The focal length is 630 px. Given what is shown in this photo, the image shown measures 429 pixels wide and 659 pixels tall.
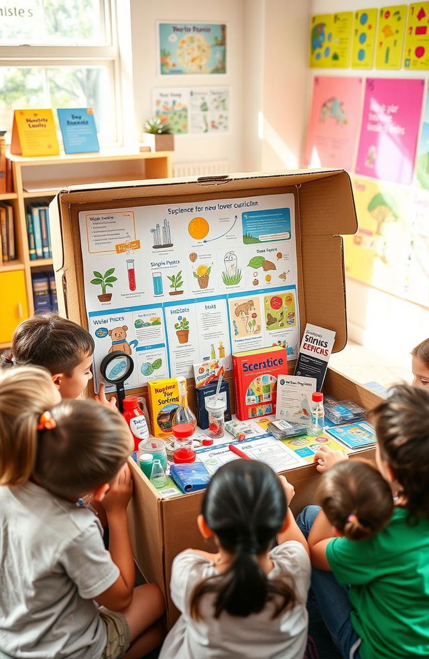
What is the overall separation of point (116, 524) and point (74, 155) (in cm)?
256

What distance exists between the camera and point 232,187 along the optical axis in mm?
1817

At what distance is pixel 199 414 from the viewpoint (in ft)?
6.14

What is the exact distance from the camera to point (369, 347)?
12.3 feet

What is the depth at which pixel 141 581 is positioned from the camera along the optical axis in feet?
5.74

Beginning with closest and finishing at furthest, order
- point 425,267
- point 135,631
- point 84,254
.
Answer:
point 135,631 → point 84,254 → point 425,267

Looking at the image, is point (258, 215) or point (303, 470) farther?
point (258, 215)

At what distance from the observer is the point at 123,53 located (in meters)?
3.75

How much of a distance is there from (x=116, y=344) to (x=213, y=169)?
8.51 ft

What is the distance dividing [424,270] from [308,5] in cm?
185

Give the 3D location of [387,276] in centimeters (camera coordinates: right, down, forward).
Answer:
(95, -29, 348)

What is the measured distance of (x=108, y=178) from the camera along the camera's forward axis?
3824mm

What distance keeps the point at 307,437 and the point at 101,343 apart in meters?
0.64

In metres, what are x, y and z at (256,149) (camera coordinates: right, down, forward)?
(0.27, -1.16, 4.03)

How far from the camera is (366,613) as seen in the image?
4.14 ft

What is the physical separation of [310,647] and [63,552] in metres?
0.77

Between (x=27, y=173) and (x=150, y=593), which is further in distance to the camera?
(x=27, y=173)

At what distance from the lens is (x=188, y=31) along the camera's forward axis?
3.78 metres

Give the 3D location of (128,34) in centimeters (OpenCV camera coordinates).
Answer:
(-49, -170, 362)

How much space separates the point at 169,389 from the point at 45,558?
70 cm

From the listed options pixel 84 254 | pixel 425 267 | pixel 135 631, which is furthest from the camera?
pixel 425 267

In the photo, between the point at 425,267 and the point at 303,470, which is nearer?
the point at 303,470

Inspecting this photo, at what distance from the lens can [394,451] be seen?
120cm
